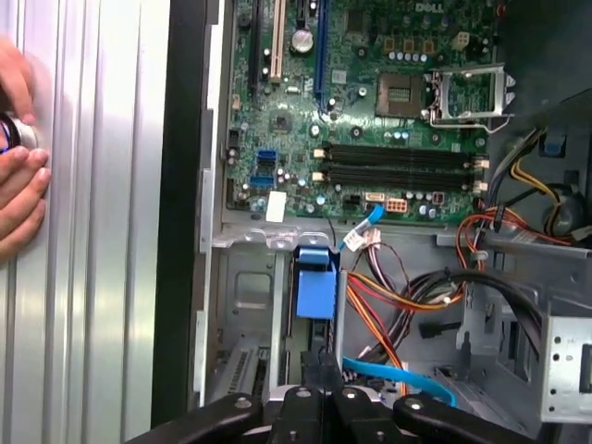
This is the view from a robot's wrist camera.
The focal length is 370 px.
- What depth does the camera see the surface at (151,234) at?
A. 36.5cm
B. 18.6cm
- A. 36.5cm
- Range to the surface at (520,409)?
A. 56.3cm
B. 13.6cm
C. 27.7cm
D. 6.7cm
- C. 27.7cm
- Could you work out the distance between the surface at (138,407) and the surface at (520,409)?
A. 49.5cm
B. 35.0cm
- B. 35.0cm
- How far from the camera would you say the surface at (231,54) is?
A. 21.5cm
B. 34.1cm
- B. 34.1cm
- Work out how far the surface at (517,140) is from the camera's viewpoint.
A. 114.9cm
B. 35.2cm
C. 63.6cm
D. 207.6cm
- B. 35.2cm
